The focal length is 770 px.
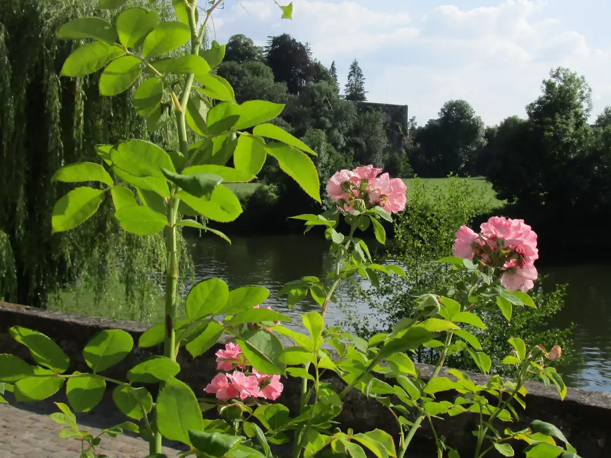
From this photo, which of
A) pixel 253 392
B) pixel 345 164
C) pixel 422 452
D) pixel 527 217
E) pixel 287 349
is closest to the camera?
pixel 287 349

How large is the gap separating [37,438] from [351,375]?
533cm

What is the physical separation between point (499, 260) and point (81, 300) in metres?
14.1

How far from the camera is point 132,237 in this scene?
38.1 ft

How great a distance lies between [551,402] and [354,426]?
1446 mm

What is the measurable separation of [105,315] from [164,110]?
11670 mm

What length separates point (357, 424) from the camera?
571 cm

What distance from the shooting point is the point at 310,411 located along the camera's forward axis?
125 cm

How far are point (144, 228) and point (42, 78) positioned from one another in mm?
10340

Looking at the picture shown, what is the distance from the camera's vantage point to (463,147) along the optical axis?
70344 mm

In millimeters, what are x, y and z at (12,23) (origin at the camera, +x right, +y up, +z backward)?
(-4006, 2821, -10598)

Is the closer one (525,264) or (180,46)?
(180,46)

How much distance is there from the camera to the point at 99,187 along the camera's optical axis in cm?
110

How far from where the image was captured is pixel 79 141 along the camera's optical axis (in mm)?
10471

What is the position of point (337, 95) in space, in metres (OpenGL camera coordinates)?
(2.84, 11.90, -67.75)

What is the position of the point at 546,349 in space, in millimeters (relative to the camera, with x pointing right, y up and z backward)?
(653, -327, -2075)

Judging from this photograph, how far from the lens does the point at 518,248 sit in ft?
5.53

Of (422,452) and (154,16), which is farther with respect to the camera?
(422,452)

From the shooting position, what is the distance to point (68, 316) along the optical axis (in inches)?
303

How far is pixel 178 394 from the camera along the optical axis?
90 centimetres

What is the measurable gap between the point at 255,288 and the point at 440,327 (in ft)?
1.01

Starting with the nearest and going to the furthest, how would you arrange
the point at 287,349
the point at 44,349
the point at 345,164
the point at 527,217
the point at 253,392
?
the point at 44,349 → the point at 287,349 → the point at 253,392 → the point at 345,164 → the point at 527,217
